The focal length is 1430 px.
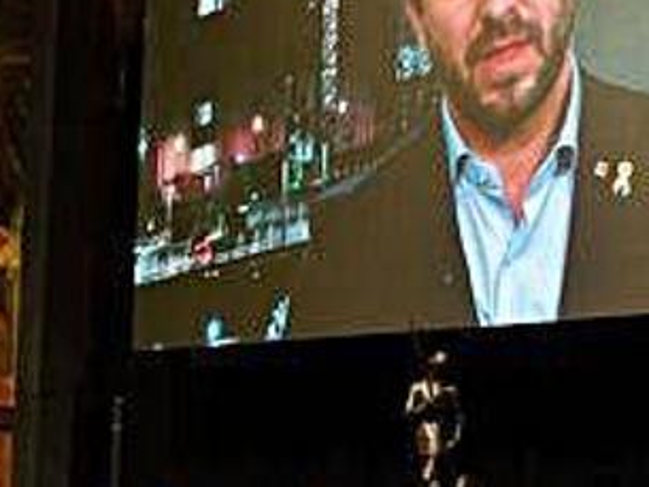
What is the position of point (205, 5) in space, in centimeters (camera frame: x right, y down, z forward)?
(-64, -129, 792)

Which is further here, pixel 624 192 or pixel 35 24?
pixel 35 24

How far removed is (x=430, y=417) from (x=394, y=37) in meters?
1.95

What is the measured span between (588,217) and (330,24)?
78.2 inches

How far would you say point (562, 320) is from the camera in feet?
18.9

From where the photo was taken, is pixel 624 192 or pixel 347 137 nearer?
pixel 624 192

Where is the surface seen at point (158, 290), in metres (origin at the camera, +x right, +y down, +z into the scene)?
(-0.90, 0.26, 7.84)

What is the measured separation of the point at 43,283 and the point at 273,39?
6.81 feet

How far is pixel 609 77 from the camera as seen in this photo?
5721 mm

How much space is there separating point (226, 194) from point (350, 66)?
1066 mm

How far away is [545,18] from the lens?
5993 mm

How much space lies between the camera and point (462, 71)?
6.31 metres

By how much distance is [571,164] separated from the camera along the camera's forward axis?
5.81 m

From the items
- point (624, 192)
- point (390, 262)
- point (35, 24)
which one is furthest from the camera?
point (35, 24)

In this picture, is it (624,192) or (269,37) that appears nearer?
(624,192)

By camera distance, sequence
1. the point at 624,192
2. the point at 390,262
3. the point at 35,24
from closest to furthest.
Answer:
the point at 624,192 → the point at 390,262 → the point at 35,24

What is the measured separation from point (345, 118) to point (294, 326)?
1040 millimetres

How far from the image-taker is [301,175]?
716cm

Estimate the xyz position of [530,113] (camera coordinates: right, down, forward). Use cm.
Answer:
(86, -54, 601)

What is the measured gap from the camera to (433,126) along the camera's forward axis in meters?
6.47

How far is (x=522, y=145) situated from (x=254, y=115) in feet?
6.22

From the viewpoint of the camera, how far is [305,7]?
7.25 meters

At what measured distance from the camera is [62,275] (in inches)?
330
